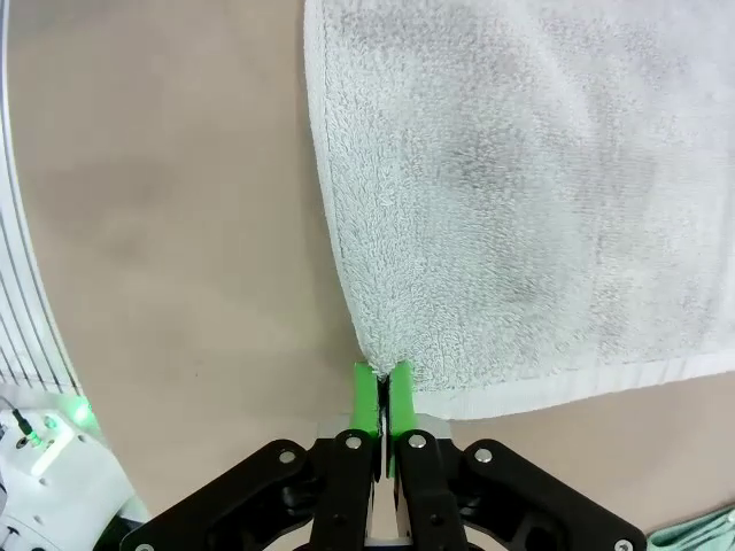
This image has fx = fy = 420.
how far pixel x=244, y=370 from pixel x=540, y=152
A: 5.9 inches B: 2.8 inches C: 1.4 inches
A: 5.9 inches
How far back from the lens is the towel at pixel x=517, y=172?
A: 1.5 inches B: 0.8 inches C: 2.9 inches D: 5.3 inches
D: 5.3 inches
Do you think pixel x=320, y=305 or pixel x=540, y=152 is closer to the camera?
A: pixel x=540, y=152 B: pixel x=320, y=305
A: pixel x=540, y=152
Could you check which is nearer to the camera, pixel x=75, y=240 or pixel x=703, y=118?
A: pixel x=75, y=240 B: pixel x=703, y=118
B: pixel x=703, y=118
